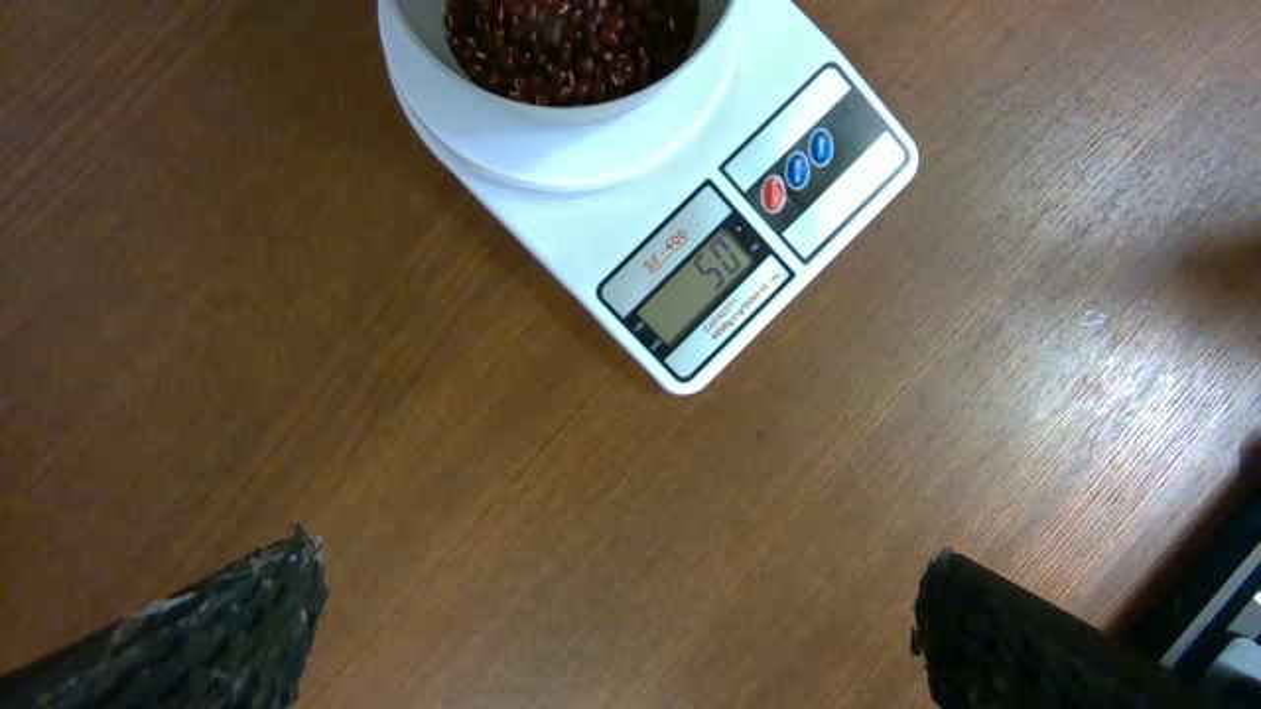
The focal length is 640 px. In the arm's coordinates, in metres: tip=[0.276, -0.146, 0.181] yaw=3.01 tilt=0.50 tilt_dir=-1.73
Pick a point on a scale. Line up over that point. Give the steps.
Scale: at (684, 205)
Spot straight below the gripper: (624, 447)
Offset right in the image ~ 0.025 m
Offset up in the image ~ 0.104 m
Image right, in the arm's axes = (cos(yaw), sin(yaw)) = (cos(3.01), sin(3.01)) = (-0.991, 0.131)
Image up, in the arm's axes = (-sin(yaw), cos(yaw)) = (-0.131, -0.991)
Move = offset right * image right + offset up * image up = 0.025 * (-0.991, 0.131) + 0.104 * (-0.131, -0.991) = (-0.038, -0.100) m
Goal = tip + move = (0.276, -0.146) + (-0.038, -0.100) = (0.238, -0.246) m
Length of the move = sqrt((-0.038)**2 + (-0.100)**2) = 0.107 m
Already lined up (within 0.02 m)? 0.107 >= 0.02, so no
